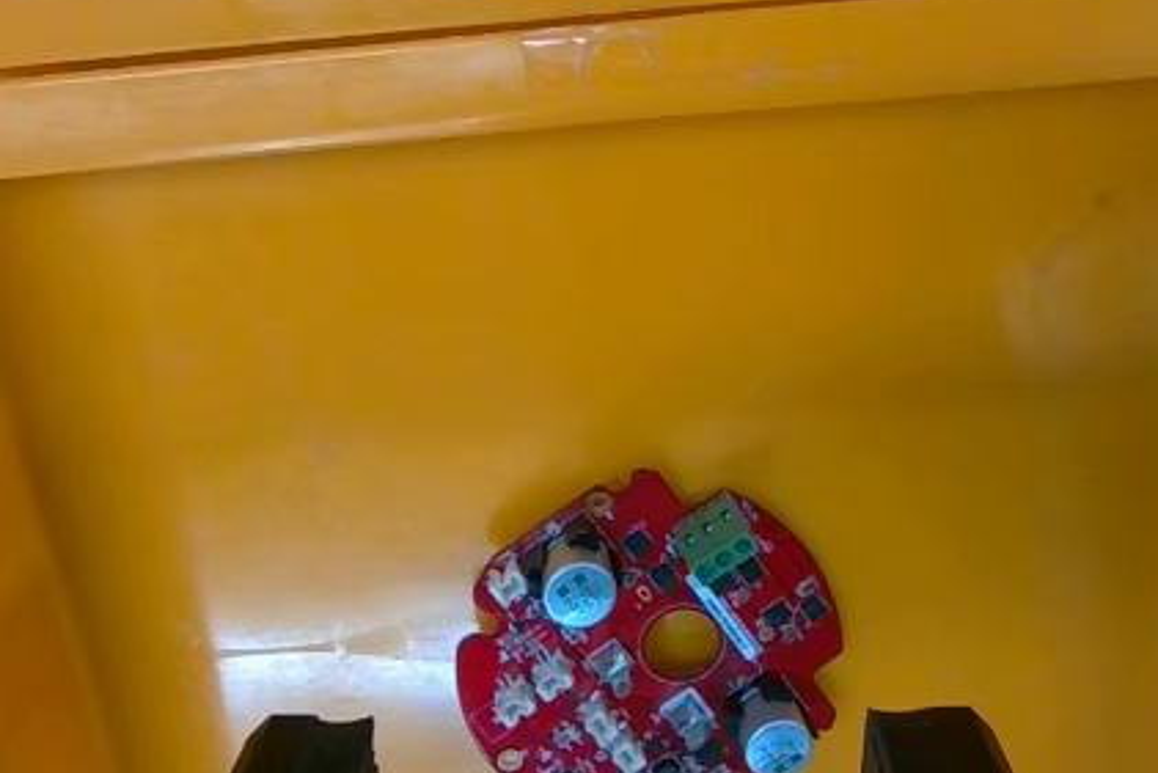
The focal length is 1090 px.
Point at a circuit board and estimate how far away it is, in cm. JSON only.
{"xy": [650, 689], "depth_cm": 25.6}
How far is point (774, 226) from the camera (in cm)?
23.3
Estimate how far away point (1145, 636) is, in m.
0.266
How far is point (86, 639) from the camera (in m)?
0.268
